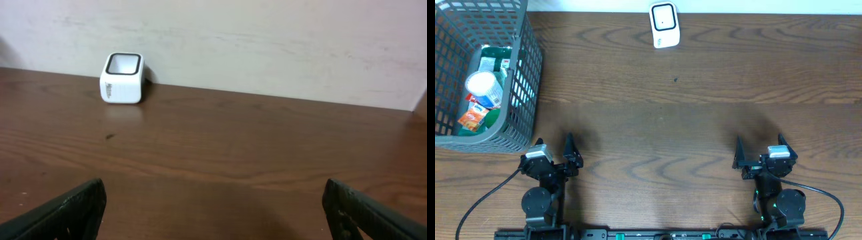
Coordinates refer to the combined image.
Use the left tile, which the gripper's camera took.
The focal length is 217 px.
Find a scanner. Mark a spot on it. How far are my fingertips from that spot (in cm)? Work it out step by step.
Where the fingertips would meet: pixel (211, 198), depth ~ 9.5 cm
Scanner: pixel (121, 78), depth ~ 47.1 cm
Forward = object depth - fingertip depth = 47.1 - 9.5 = 37.6 cm
Right of the fingertips ~ -19.6 cm
Down from the fingertips ~ -12.2 cm
Straight-line distance = sqrt(forward**2 + right**2 + down**2) = sqrt(37.6**2 + (-19.6)**2 + (-12.2)**2) = 44.1 cm
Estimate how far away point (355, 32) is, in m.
0.509
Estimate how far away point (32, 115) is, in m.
0.427
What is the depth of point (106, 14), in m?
0.534
